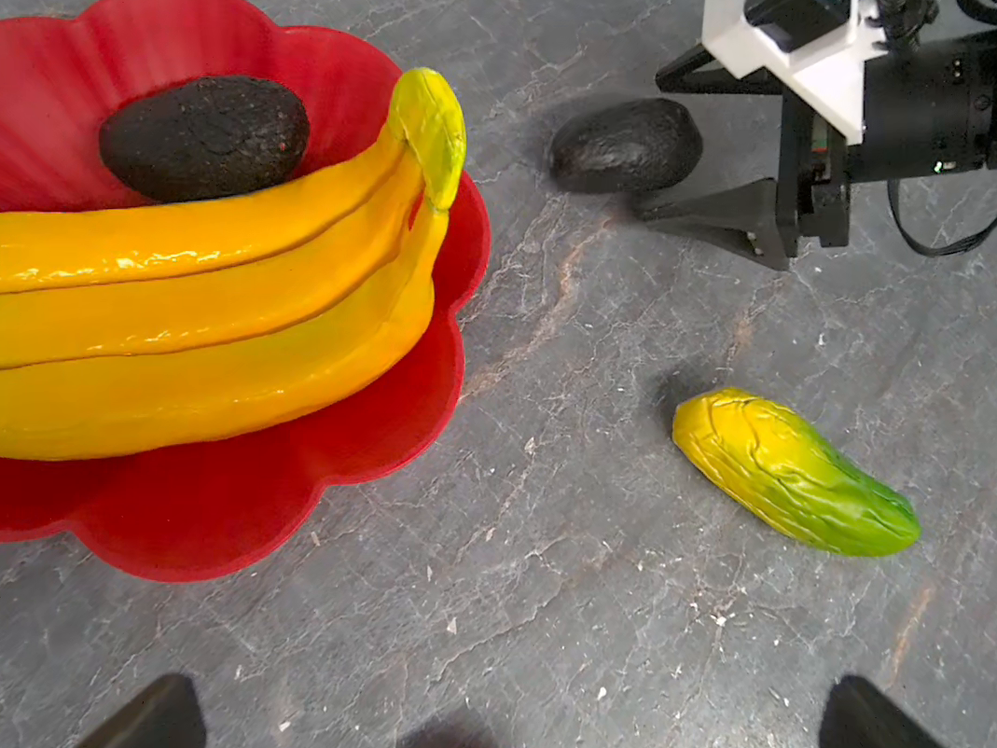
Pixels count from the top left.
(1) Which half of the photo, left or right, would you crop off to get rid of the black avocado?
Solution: left
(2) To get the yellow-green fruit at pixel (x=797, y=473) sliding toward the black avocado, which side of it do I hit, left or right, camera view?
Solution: right
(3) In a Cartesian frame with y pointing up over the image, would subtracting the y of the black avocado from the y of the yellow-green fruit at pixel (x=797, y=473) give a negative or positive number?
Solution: negative
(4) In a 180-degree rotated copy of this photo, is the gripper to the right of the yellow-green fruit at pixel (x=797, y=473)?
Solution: yes
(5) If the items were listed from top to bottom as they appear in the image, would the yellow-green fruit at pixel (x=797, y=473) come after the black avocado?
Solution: yes
